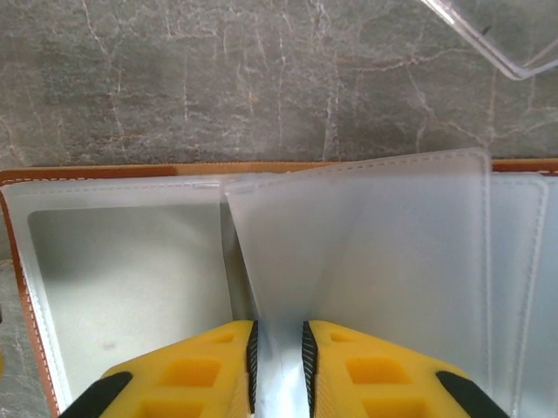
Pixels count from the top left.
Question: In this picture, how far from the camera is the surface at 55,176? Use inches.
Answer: 4.0 in.

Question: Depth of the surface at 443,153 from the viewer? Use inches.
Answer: 3.0 in.

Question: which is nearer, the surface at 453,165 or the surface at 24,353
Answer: The surface at 453,165.

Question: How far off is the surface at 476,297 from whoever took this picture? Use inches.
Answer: 3.3 in.

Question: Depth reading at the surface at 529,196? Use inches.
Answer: 3.0 in.

